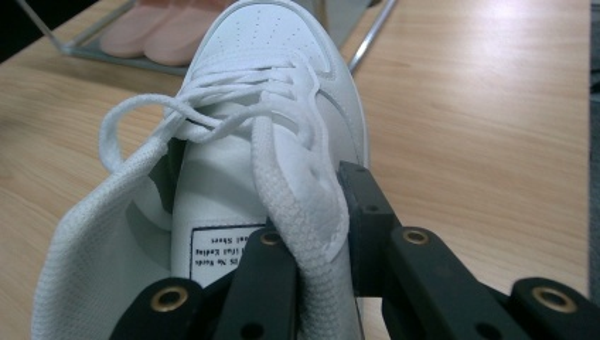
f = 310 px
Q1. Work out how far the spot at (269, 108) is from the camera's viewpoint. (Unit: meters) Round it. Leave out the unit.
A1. 0.10

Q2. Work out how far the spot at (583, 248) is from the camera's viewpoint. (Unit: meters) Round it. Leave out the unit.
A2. 0.19

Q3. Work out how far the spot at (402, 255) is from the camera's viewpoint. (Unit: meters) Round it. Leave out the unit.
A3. 0.06

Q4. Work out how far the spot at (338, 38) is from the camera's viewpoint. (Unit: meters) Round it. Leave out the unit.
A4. 0.37

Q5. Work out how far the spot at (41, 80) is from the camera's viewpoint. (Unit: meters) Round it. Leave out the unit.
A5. 0.46

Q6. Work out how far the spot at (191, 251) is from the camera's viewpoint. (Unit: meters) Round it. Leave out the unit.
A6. 0.10

